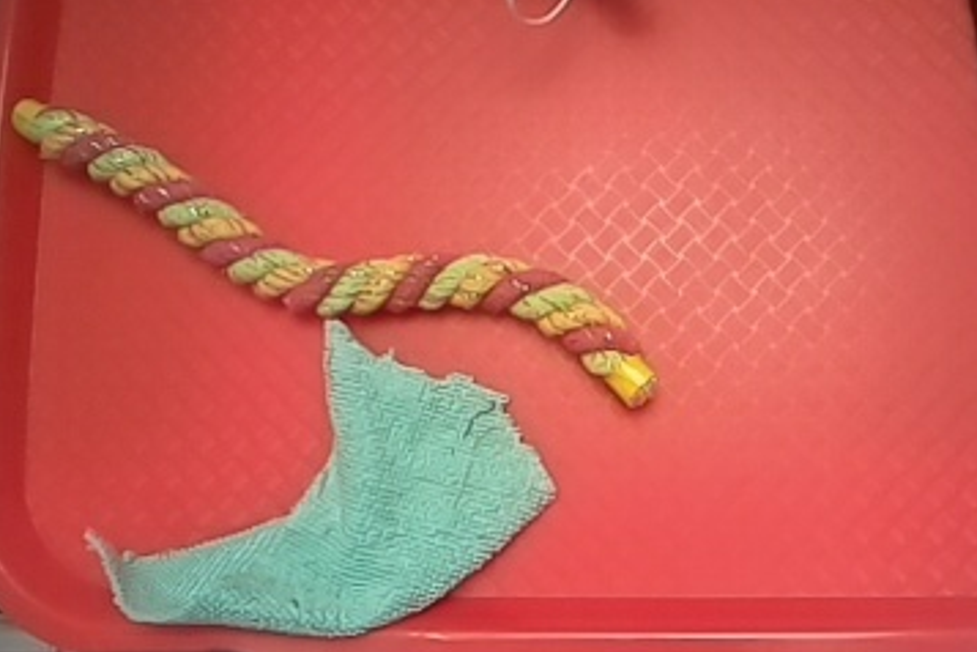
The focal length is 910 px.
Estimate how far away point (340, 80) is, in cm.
30.4
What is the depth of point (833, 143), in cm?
30.0
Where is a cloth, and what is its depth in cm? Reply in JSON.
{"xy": [433, 480], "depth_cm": 28.3}
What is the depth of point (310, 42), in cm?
30.5
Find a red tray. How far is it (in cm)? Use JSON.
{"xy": [942, 425], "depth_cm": 29.0}
